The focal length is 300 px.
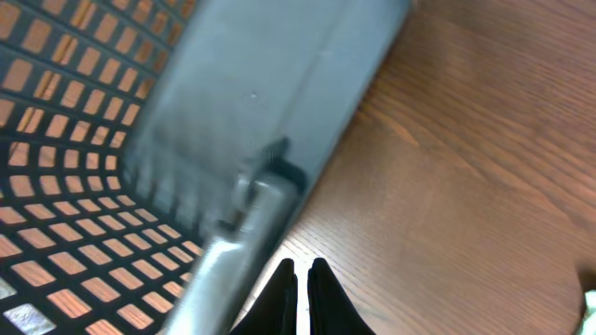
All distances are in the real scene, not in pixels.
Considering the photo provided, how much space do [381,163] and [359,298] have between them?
0.503 ft

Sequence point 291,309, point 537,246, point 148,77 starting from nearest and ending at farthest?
1. point 291,309
2. point 537,246
3. point 148,77

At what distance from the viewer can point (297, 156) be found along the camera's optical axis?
32.7cm

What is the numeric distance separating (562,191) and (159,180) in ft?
1.449

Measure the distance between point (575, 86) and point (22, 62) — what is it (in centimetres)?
53.3

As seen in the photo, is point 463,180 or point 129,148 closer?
point 463,180

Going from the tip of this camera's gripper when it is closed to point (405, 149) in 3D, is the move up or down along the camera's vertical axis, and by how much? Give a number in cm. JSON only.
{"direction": "up", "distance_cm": 5.4}

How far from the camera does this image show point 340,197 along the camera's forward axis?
1.152 ft

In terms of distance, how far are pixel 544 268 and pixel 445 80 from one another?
220mm

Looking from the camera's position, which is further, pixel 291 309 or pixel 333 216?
pixel 333 216

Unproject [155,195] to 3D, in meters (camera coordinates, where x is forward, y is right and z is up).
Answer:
(0.362, -0.173, -0.034)

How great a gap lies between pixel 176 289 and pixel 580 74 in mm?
444

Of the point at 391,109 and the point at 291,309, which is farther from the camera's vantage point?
the point at 391,109

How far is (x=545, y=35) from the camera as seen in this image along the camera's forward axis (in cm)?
32.1

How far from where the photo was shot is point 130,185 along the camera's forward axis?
0.364m

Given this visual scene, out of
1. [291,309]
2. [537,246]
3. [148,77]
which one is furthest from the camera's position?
[148,77]

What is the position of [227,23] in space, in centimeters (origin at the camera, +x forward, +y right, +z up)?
(35.9, -8.6, 17.2)

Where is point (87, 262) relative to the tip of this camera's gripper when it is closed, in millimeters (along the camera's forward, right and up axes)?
(131, -160, -38)

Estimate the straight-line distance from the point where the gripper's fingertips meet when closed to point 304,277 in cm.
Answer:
27.2

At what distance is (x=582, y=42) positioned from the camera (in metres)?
0.313

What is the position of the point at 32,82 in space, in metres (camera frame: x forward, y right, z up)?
(0.277, -0.248, 0.079)

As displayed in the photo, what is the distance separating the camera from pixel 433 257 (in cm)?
32.4

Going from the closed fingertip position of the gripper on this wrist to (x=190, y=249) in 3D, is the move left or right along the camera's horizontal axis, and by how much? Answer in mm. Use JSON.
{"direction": "left", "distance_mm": 113}

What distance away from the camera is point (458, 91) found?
1.097 ft

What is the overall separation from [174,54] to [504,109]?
1.267ft

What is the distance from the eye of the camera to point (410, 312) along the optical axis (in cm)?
32.5

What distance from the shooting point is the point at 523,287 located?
304 millimetres
